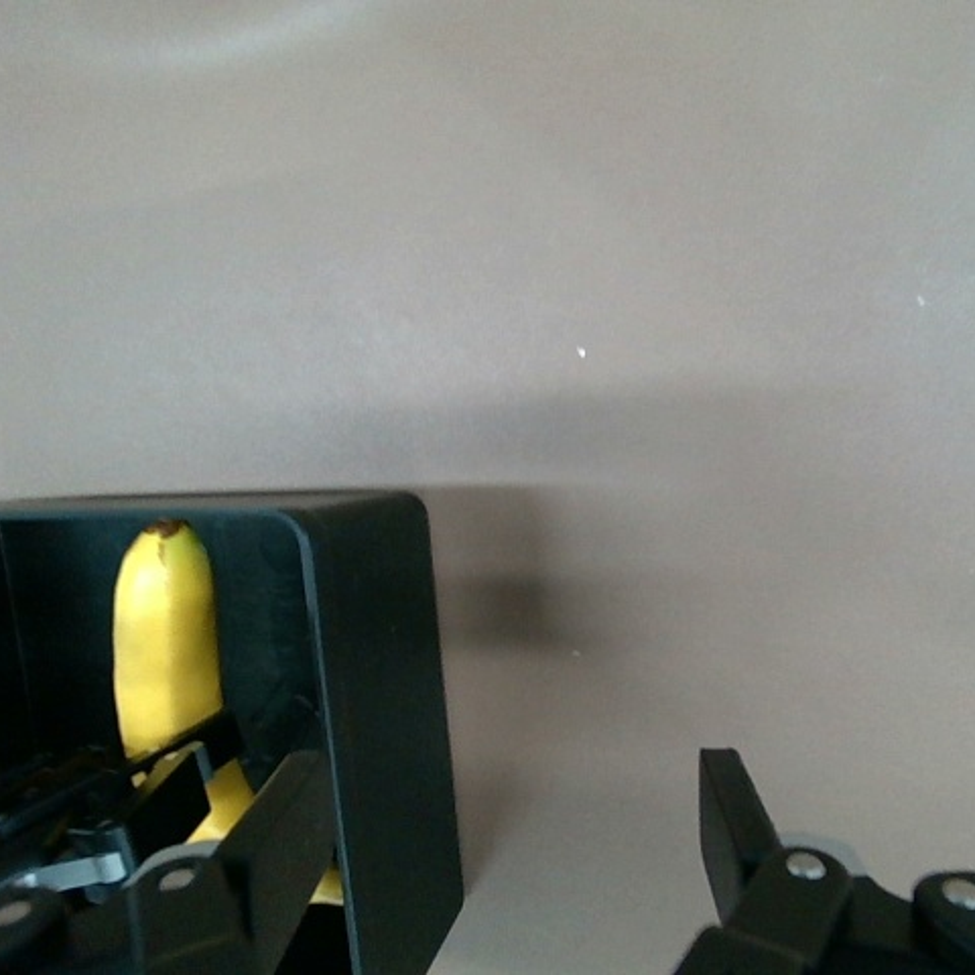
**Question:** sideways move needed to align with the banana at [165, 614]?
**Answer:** left: 15.8 cm

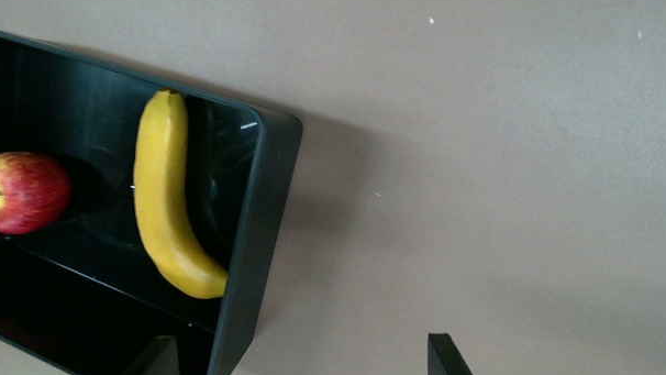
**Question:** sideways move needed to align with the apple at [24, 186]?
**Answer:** left: 25.9 cm

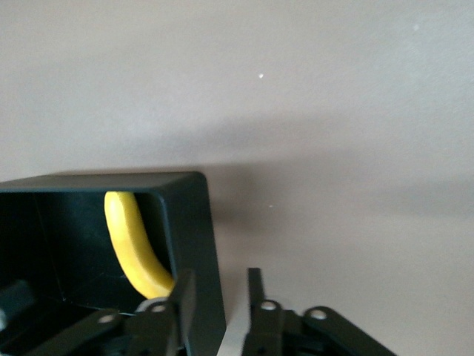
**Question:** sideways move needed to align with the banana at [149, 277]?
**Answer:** left: 9.9 cm

